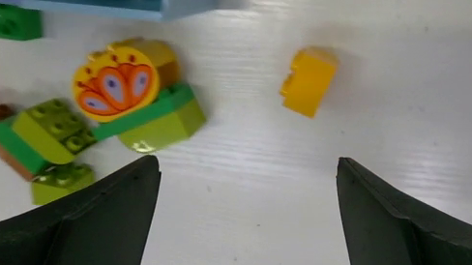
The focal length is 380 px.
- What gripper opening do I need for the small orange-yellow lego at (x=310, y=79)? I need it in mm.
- 23 mm
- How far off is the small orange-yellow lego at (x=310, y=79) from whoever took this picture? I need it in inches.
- 8.1 in
